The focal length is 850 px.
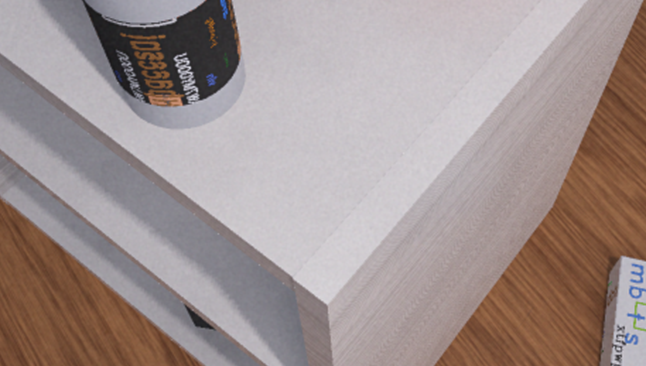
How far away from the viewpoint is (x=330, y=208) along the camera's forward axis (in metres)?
0.29

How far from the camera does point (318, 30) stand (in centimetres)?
32.9

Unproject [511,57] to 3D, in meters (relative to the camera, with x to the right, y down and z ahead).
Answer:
(0.073, -0.049, 0.320)

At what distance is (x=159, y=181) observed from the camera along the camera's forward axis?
1.017 feet

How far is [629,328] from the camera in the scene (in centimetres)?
60.1

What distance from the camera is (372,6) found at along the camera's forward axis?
33.4 centimetres

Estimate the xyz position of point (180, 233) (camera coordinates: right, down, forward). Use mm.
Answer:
(-78, 28, 484)

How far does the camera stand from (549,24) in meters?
0.33

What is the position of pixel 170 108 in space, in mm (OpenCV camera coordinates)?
(-52, -26, 298)

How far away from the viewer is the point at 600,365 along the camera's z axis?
0.63 meters

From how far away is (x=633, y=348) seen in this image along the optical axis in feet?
1.95

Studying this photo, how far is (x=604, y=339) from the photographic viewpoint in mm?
629
